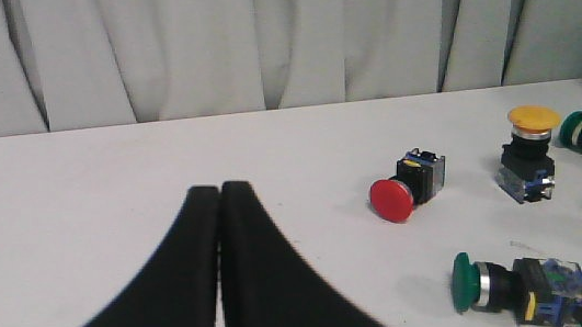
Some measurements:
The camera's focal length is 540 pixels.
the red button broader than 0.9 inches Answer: Yes
